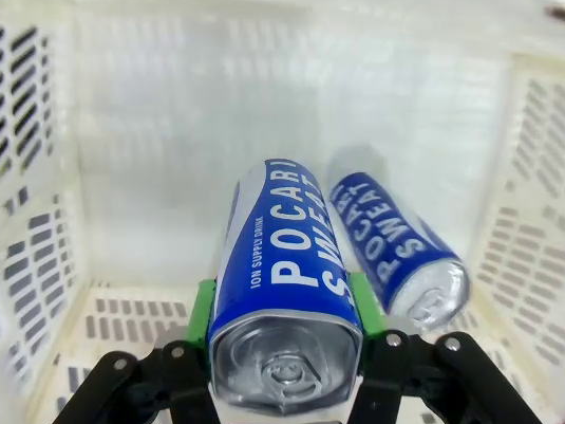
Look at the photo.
Prompt: Quick one: is the can located at column 420, row 282 under 3 cm wide?
(a) No
(b) Yes
Response: (a) No

Prompt: Need depth of the basket located at column 110, row 78 from the camera.
(a) 25.2 cm
(b) 35.4 cm
Response: (a) 25.2 cm

Prompt: Depth reading at the can located at column 420, row 282?
(a) 12.2 cm
(b) 18.3 cm
Response: (b) 18.3 cm

Prompt: What is the Euclidean distance between the can located at column 420, row 282 and the basket located at column 110, row 78?
(a) 12.0 cm
(b) 6.0 cm
(c) 24.0 cm
(d) 48.1 cm
Response: (c) 24.0 cm

